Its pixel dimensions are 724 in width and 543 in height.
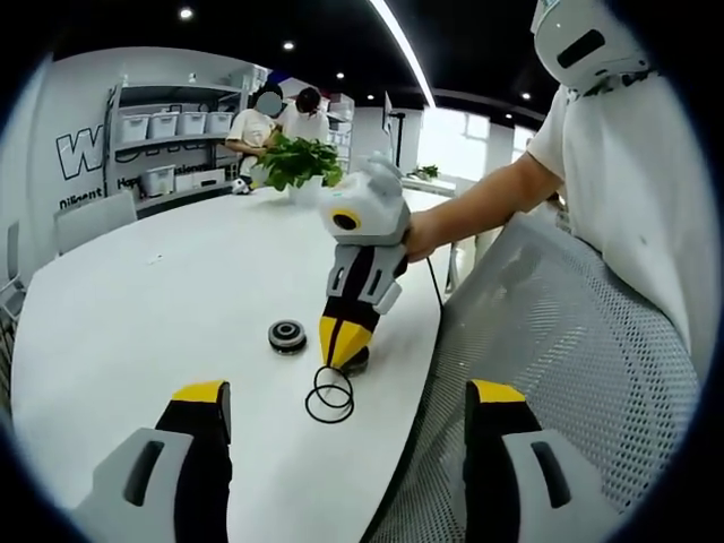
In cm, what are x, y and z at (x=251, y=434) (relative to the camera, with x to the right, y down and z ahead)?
(-9.3, 13.5, 15.7)

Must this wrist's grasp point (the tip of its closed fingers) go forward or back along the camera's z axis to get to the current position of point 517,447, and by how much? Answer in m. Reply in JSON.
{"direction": "back", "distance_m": 0.065}

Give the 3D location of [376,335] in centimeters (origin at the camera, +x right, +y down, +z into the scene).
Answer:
(2.0, 7.3, 29.5)

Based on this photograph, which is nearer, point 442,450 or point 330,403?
point 442,450

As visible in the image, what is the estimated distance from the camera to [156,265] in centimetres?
40.2

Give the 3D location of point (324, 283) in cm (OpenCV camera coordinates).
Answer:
(-6.0, 1.0, 40.1)

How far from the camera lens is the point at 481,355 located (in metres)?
0.21

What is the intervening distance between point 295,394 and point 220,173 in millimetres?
2761

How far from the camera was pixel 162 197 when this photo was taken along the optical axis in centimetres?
151.6

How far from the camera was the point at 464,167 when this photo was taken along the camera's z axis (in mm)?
4395

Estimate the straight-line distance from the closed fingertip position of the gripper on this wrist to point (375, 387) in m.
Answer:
0.12

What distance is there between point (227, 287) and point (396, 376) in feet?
0.98

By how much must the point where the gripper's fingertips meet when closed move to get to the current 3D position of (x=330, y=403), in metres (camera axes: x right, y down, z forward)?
(-0.031, 0.059, 0.085)

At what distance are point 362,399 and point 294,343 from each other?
94mm

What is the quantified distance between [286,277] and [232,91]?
8.672 feet

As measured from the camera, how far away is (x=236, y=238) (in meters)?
0.57

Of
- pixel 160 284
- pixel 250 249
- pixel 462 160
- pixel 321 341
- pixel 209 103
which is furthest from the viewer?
pixel 462 160

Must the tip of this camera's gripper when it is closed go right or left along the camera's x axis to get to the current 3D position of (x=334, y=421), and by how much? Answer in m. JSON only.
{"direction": "left", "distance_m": 0.026}

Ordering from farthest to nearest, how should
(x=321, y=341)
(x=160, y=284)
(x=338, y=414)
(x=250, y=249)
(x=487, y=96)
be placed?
(x=487, y=96) > (x=250, y=249) > (x=160, y=284) > (x=321, y=341) > (x=338, y=414)

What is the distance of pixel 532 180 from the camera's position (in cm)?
27.0

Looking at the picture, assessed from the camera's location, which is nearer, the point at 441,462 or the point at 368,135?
the point at 441,462

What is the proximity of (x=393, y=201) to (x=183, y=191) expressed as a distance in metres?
2.42

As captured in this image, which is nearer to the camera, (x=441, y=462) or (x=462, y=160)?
(x=441, y=462)

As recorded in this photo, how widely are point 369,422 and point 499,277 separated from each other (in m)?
0.23

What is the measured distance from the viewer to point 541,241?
8.49 inches

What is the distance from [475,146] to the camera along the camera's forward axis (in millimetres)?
4122

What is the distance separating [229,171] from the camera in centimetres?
239.7
